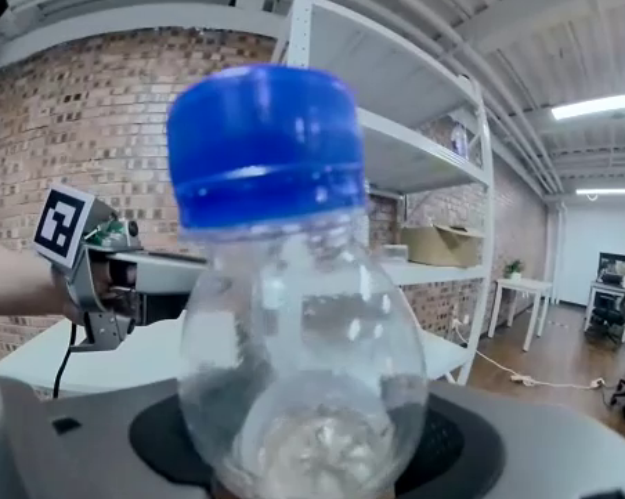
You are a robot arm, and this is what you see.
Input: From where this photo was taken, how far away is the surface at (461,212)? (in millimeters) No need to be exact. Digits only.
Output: 1750
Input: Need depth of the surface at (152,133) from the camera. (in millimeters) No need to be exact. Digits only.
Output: 830
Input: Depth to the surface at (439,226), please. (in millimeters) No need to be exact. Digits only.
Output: 684
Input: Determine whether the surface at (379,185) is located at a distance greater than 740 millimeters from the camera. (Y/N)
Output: Y
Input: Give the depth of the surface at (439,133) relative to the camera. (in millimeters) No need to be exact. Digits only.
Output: 1593
